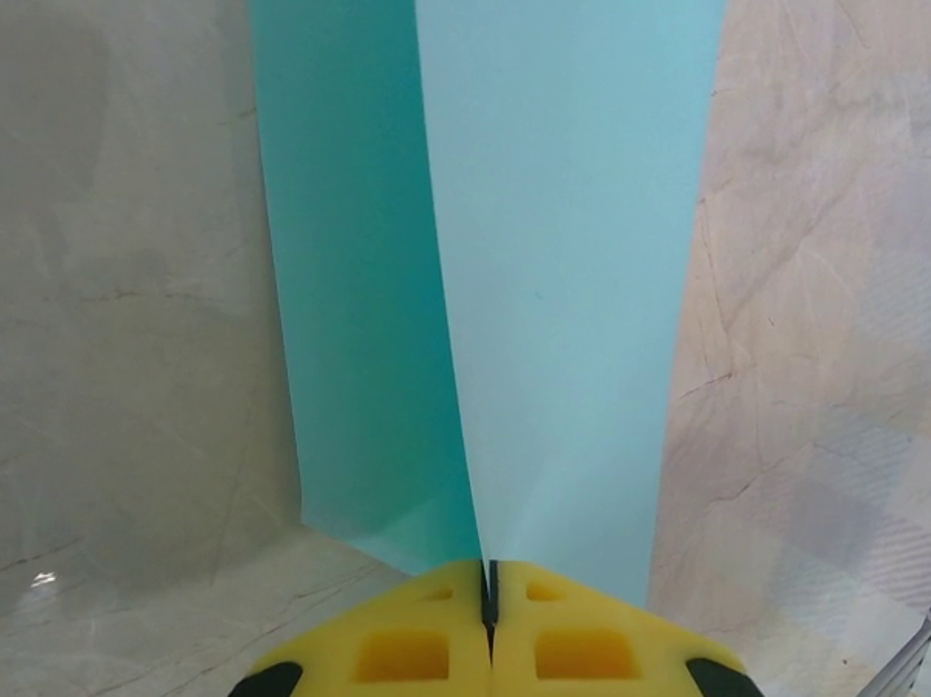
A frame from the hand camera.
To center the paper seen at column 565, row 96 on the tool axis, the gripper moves 1.3 centimeters right and 6.8 centimeters up.
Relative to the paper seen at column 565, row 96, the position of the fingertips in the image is lower.
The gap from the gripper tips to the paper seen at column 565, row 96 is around 8.5 centimeters.
